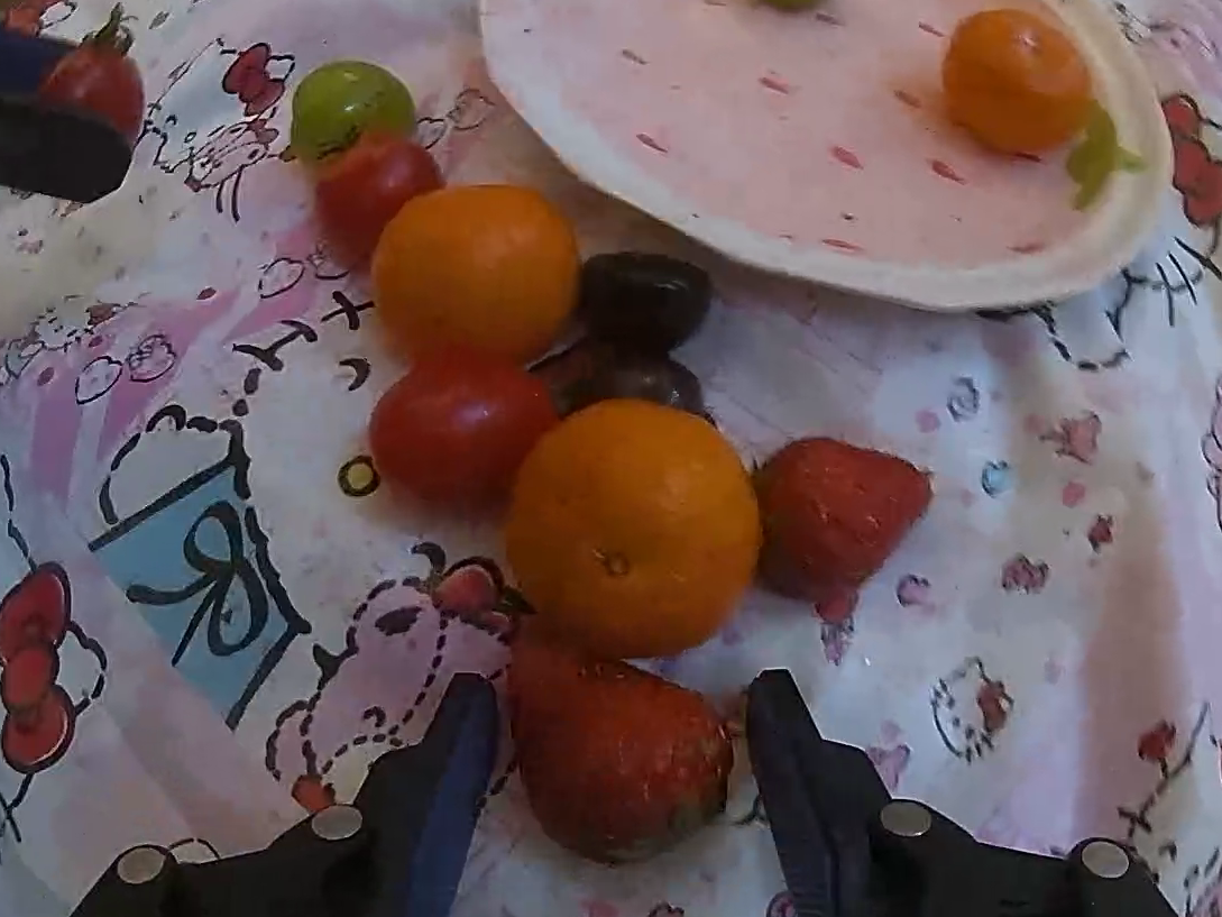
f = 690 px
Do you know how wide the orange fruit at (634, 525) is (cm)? That'd be about 4.0 centimeters.
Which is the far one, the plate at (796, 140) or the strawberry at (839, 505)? Looks like the plate.
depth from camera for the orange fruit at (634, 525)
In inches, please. Looks like 4.0 inches.
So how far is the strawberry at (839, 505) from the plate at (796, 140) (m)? My estimate is 0.106 meters.
